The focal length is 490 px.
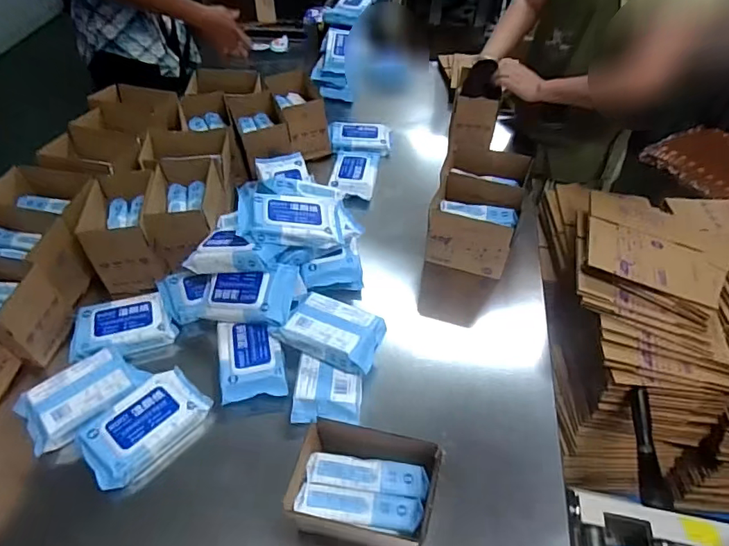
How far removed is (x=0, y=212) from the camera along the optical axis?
89.6 centimetres

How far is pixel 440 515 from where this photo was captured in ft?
2.244

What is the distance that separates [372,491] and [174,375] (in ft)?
1.292

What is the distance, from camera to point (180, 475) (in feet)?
2.437

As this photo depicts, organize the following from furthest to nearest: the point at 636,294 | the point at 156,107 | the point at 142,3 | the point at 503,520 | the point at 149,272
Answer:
the point at 142,3
the point at 156,107
the point at 149,272
the point at 636,294
the point at 503,520

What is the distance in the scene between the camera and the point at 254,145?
1141mm

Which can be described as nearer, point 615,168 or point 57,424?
point 57,424

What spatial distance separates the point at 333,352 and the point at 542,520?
14.80 inches

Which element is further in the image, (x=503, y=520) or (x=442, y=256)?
(x=442, y=256)

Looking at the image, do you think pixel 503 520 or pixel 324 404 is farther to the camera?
pixel 324 404

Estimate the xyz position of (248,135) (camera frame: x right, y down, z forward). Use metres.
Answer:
(-0.265, -0.315, 1.128)

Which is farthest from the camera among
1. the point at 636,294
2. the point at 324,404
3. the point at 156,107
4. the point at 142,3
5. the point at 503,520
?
the point at 142,3

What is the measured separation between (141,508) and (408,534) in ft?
1.306

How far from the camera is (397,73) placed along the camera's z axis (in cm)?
203.6

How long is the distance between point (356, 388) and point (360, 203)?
1.711 ft

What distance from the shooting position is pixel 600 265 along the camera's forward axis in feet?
2.776

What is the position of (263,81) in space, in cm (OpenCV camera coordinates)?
(-26.2, -49.9, 128.3)

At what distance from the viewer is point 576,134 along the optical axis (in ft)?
4.274

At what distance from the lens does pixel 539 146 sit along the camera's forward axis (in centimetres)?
136.6

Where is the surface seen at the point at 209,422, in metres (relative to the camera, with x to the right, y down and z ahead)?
(-0.248, 0.238, 0.786)

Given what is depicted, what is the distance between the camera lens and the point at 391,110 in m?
2.117

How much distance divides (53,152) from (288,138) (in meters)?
0.487

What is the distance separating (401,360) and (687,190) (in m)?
1.496
